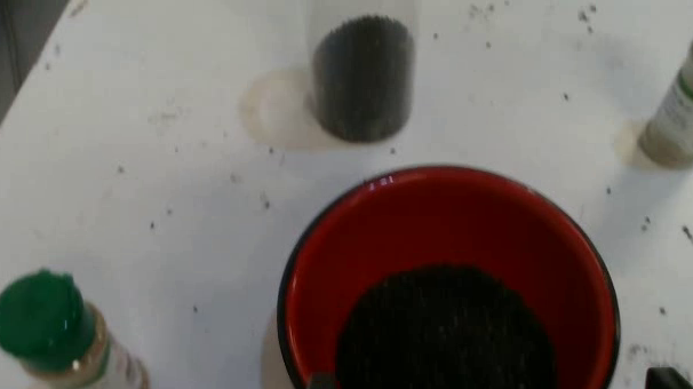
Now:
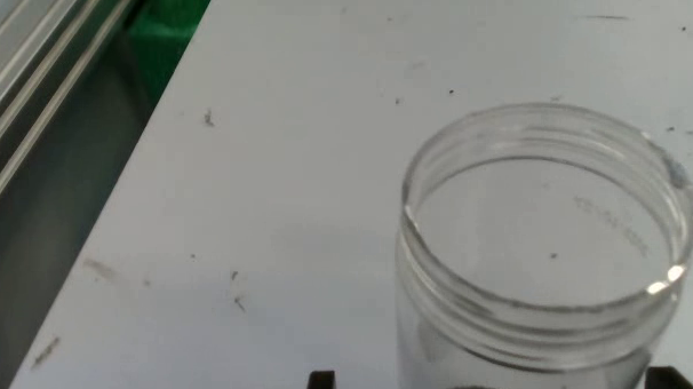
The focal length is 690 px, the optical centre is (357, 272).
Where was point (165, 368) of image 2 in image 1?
[162, 23]
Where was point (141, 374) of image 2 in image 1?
[145, 26]
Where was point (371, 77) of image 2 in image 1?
out of view
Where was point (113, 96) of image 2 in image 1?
out of view
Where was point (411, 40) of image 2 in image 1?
out of view
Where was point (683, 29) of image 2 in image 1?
out of view
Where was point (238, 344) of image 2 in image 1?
[214, 12]
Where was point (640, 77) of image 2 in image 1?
out of view
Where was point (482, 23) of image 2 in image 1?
out of view
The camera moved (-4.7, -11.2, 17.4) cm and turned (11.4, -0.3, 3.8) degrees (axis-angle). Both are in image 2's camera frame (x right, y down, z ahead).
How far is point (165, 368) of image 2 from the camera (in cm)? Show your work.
Same point in image 1: (162, 23)
Lens distortion: small
Without the rotation = (162, 23) rotated by (-11.4, 0.3, -3.8) degrees = (164, 182)
Parallax in y = 182 - 368 = -186 px
Pixels from centre = 182 - 272 = -90 px
Depth = (focal length * move down - pixels from centre * move ahead) / parallax = (690 * (-11.2) - (-90) * 17.4) / (-186) = (-7728 - (-1566)) / (-186) = -6162 / (-186) = 33.1 cm
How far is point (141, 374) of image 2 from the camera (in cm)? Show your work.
Same point in image 1: (145, 26)
Lens distortion: small
Without the rotation = (145, 26) rotated by (-11.4, 0.3, -3.8) degrees = (148, 186)
Parallax in y = 186 - 374 = -188 px
Pixels from centre = 186 - 272 = -86 px
Depth = (focal length * move down - pixels from centre * move ahead) / parallax = (690 * (-11.2) - (-86) * 17.4) / (-188) = (-7728 - (-1496.4)) / (-188) = -6231.6 / (-188) = 33.1 cm
